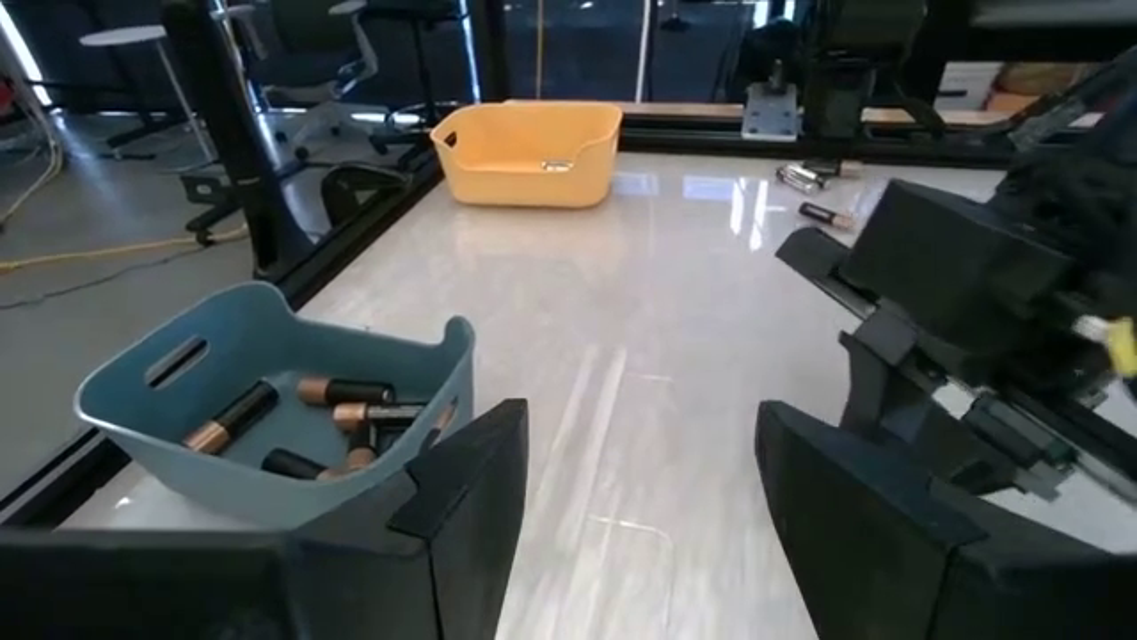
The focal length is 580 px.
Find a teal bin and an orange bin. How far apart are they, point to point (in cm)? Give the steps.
Teal bin: at (238, 340), depth ≈ 29.8 cm
Orange bin: at (526, 152), depth ≈ 53.3 cm
Gap across the image ≈ 21.4 cm
Depth gap = 53.3 − 29.8 = 23.5 cm
Straight-line distance = √(gap across the image² + depth gap²) = √(21.4² + 23.5²) = 31.8 cm
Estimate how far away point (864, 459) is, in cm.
7.7
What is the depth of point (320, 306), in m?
0.382
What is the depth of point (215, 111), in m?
1.743
